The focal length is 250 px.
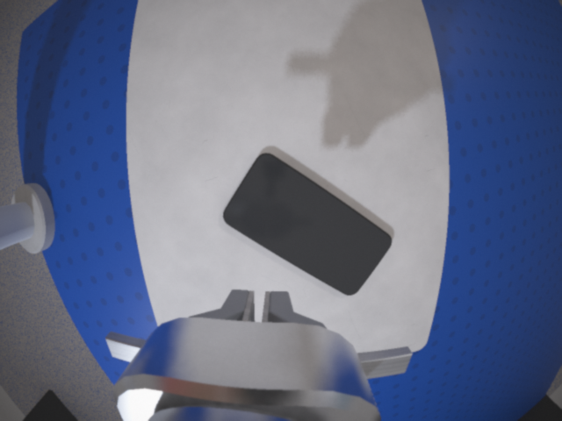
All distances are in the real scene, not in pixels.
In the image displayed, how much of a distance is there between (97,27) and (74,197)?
20.7 centimetres

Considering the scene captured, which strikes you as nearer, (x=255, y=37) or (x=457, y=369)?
(x=255, y=37)

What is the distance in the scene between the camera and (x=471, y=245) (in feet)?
0.784

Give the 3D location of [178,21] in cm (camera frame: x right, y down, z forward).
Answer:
(-10.5, -19.4, 19.2)

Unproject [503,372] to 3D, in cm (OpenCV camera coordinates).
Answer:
(46.0, 33.5, 29.3)

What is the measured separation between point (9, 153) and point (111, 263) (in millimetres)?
1586

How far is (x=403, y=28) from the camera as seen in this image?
7.78 inches

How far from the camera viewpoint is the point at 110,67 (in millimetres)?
196

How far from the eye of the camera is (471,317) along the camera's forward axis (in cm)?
25.8

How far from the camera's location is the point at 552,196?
23.4 centimetres

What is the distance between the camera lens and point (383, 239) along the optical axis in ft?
0.737

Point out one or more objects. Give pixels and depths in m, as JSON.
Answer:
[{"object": "phone", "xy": [306, 224], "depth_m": 0.220}]

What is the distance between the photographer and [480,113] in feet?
0.702

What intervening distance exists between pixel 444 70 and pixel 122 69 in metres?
0.347

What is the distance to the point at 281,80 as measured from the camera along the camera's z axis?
0.678 ft

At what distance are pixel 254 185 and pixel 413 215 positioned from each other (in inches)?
6.29

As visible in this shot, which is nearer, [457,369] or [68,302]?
[68,302]
